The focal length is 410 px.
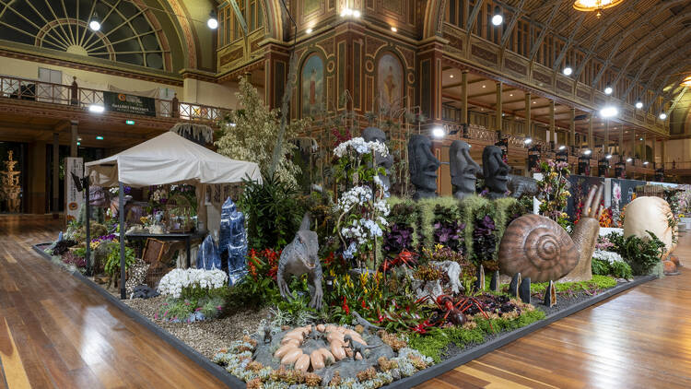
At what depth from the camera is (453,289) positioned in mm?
4555

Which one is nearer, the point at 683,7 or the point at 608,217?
the point at 608,217

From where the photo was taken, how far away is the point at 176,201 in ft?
21.9

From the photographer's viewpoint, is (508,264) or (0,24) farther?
(0,24)

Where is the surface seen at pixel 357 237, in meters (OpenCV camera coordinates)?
(0.12, 0.45, 4.22)

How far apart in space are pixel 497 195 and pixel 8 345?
6477 mm

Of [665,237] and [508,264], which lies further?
[665,237]

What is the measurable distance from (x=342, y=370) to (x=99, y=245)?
18.2 feet

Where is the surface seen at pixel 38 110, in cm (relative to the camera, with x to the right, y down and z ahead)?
(-977, -268, 1292)

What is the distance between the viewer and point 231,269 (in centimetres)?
567

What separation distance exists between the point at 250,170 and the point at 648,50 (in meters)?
29.3

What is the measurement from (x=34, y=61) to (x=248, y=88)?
10.7m

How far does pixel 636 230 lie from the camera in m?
7.15

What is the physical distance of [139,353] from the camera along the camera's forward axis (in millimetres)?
3445

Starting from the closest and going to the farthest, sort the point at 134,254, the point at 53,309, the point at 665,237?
1. the point at 53,309
2. the point at 134,254
3. the point at 665,237

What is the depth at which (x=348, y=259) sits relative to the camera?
14.4 feet

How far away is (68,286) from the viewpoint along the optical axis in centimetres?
584

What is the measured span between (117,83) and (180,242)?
47.3ft

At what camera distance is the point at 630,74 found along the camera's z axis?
88.3ft

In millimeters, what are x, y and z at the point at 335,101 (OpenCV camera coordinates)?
(-319, -3054, 13406)

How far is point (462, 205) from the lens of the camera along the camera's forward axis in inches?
232

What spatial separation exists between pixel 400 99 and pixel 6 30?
1514 cm

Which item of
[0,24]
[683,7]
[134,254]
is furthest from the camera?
[683,7]
